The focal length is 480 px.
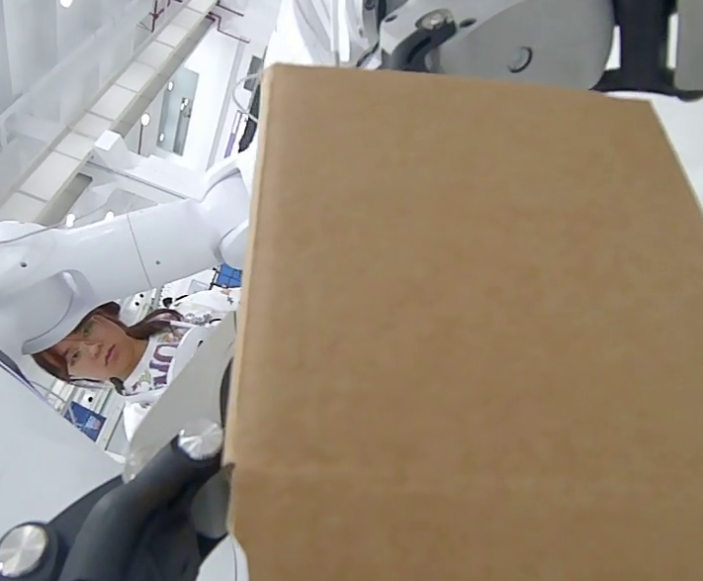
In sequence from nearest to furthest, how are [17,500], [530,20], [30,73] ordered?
[530,20] < [17,500] < [30,73]

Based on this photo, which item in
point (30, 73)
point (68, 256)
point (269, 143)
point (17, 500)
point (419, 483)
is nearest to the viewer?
point (419, 483)

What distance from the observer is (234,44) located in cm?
610.3

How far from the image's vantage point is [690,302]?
0.258ft

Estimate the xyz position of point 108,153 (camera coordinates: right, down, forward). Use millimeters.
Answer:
(-2952, -1694, 5344)

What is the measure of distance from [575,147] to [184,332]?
3.193 ft

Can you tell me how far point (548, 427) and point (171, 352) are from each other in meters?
0.984

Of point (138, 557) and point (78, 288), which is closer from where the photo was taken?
point (138, 557)

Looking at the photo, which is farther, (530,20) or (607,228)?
(530,20)

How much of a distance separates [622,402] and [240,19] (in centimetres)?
744.0

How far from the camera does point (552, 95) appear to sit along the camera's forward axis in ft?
0.342

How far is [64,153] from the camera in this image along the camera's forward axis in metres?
5.182

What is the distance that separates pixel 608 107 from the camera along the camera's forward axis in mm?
104

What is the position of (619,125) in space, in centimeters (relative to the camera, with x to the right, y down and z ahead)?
(5.3, -3.3, 10.1)

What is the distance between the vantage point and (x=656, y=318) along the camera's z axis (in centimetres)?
7.7

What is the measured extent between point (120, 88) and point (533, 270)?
690.9cm

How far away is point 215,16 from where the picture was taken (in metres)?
6.226

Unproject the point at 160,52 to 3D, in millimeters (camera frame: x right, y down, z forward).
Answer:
(-2524, -3186, 5919)

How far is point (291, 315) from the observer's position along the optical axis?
66mm

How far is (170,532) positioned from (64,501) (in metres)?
0.371

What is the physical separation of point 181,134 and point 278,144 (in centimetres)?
666.7

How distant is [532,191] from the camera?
3.48 inches

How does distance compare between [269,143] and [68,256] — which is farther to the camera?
[68,256]
